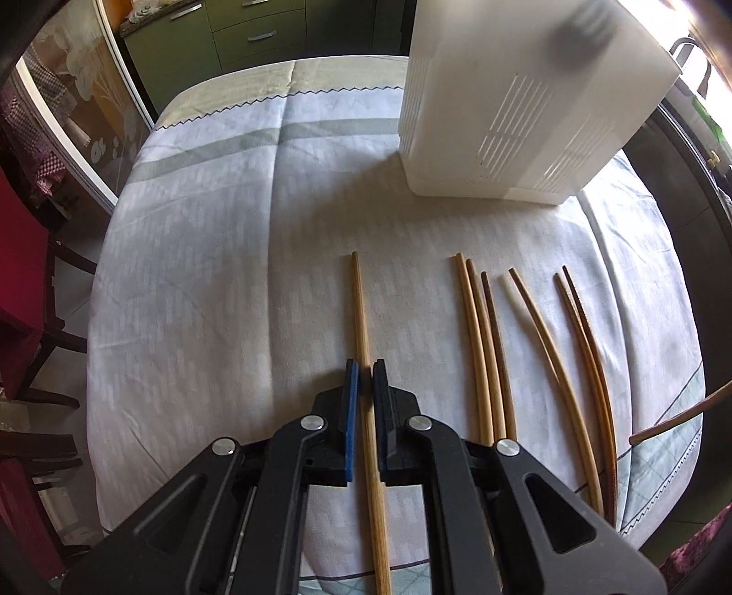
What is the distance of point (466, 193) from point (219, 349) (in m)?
0.168

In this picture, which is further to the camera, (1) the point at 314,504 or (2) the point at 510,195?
(2) the point at 510,195

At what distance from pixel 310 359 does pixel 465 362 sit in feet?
0.250

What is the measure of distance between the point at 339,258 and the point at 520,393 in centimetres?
12.2

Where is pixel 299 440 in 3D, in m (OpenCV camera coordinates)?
(-0.018, 0.039, 0.070)

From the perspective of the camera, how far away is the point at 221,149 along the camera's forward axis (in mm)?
171

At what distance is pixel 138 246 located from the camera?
0.143 metres

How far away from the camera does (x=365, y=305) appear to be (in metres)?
0.139

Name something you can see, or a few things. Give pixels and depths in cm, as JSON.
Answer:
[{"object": "holder", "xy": [526, 115], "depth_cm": 9.3}, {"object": "light wooden chopstick", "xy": [359, 302], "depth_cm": 13.7}, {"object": "cloth-covered table", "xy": [206, 252], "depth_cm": 14.4}]

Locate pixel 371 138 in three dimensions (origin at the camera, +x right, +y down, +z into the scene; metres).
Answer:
(0.006, -0.115, 0.177)

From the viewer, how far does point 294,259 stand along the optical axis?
0.145m

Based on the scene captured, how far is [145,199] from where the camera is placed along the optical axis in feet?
0.510

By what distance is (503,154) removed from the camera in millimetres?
122

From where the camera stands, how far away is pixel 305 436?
0.071 meters

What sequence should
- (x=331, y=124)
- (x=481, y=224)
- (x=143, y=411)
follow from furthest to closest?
1. (x=331, y=124)
2. (x=481, y=224)
3. (x=143, y=411)

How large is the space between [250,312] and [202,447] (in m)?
0.076

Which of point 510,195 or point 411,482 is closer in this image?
point 411,482

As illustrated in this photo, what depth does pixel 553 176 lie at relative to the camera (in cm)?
13.6
